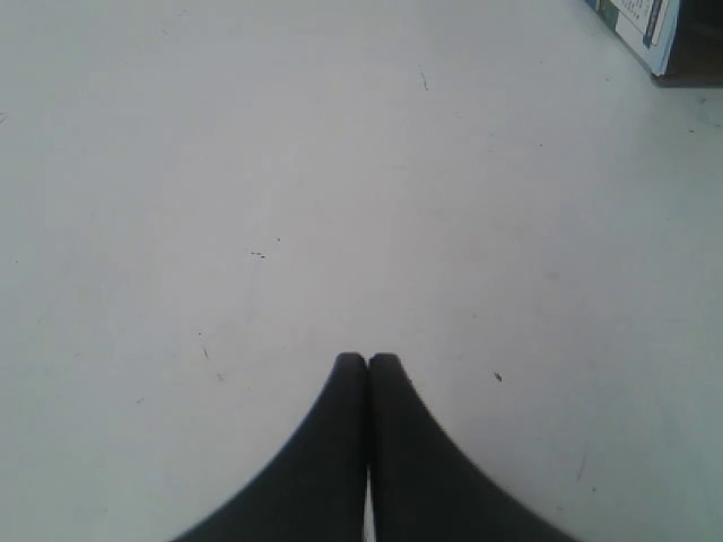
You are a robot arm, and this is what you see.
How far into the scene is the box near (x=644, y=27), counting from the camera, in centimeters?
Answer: I'd say 44.4 centimeters.
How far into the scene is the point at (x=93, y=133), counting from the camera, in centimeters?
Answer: I'd say 41.1 centimeters.
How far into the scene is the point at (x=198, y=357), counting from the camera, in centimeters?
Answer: I'd say 26.9 centimeters.
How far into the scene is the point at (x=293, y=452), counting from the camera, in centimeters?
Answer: I'd say 8.0 centimeters.
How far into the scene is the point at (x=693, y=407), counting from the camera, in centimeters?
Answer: I'd say 24.4 centimeters.
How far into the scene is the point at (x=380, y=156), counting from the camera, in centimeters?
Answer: I'd say 38.5 centimeters.
